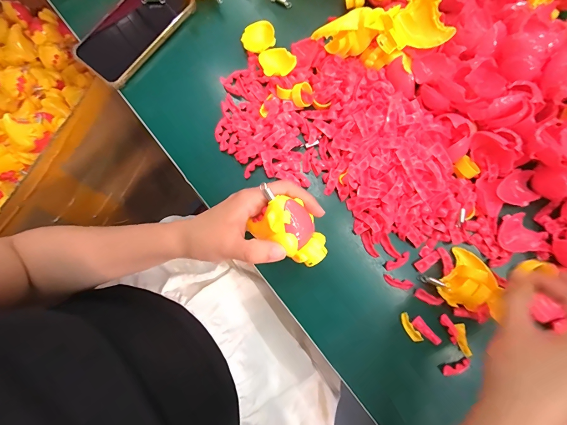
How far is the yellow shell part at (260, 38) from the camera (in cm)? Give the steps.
Edge pixels: (240, 39), (275, 39)
Actual span ≈ 4.2 cm
Span in pixels = 275 - 240 = 35 px
Focal length ≈ 300 px
Depth = focal length × actual span / span in pixels = 300 × 4.2 / 35 = 36.0 cm
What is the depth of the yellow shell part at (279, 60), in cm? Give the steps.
Edge pixels: (258, 61), (297, 61)
Actual span ≈ 4.4 cm
Span in pixels = 297 - 258 = 39 px
Depth = focal length × actual span / span in pixels = 300 × 4.4 / 39 = 33.8 cm
